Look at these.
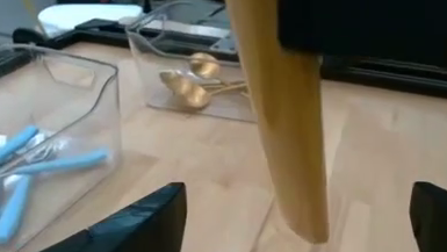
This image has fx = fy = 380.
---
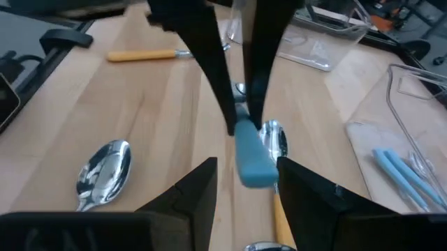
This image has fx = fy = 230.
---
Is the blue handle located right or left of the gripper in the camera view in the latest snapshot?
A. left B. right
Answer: B. right
